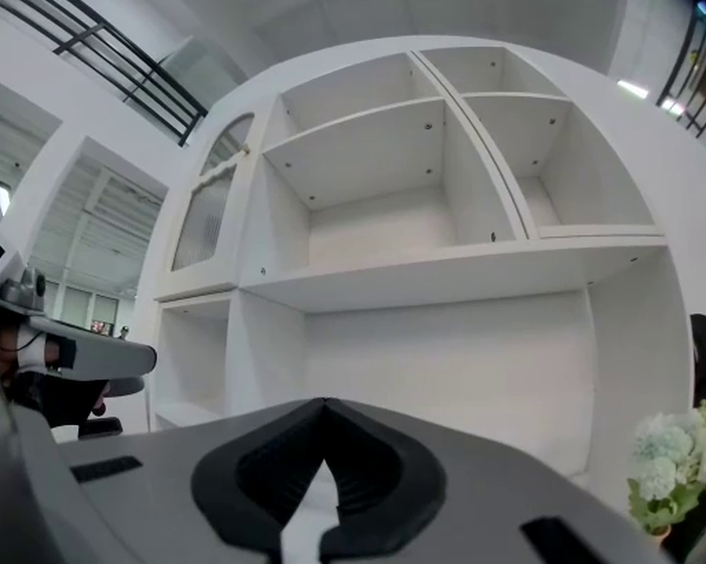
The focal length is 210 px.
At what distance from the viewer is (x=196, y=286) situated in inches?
12.74

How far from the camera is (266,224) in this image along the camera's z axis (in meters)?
0.41

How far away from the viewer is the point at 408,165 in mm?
486

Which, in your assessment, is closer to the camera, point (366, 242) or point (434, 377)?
point (434, 377)

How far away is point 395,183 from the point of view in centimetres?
54.5

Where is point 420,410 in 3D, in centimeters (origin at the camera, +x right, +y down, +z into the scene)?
(15.1, 27.3, 39.6)

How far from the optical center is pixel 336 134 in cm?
39.5

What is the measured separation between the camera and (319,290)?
0.34 m

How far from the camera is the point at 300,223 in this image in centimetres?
56.3

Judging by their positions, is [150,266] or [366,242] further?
[150,266]

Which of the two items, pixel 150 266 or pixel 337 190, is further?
pixel 150 266

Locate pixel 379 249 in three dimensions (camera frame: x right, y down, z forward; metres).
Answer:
(0.067, -0.083, 0.536)

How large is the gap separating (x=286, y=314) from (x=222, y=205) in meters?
0.28

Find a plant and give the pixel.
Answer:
(676,469)

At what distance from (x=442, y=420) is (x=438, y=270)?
33.5 centimetres

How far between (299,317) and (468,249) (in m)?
0.39

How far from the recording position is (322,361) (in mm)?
490

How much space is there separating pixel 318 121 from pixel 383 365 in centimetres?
78.7
